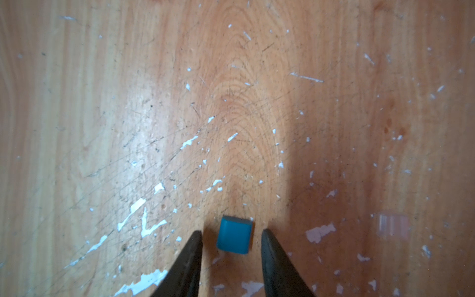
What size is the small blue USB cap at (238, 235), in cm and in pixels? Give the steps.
Real size ~ 2.0 cm
Endpoints: (219, 232), (251, 238)
Apparent size = sqrt((251 - 219)**2 + (238 - 232)**2) = 33 px
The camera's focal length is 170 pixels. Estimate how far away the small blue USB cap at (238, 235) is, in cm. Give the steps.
Depth = focal length * real size / apparent size = 170 * 2.0 / 33 = 10.3 cm
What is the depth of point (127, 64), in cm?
10.1
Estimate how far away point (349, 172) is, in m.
0.11
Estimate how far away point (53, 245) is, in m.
0.10
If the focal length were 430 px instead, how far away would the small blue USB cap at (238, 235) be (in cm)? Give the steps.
Depth = focal length * real size / apparent size = 430 * 2.0 / 33 = 26.1 cm
